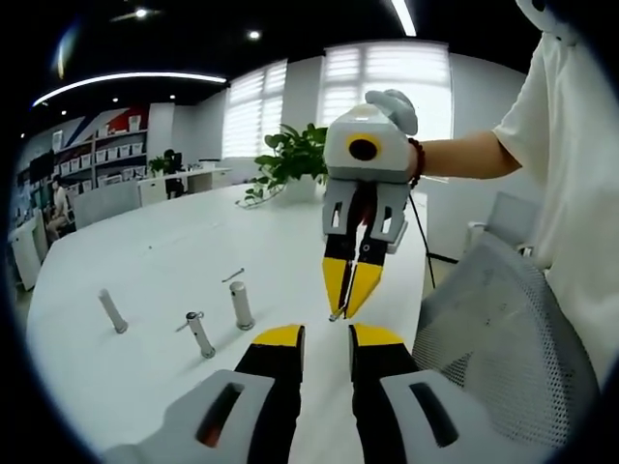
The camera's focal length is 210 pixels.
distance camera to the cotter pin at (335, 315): 15.3 centimeters.
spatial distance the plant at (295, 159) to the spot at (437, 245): 199.5 centimeters.
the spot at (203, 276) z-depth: 32.5 centimeters.
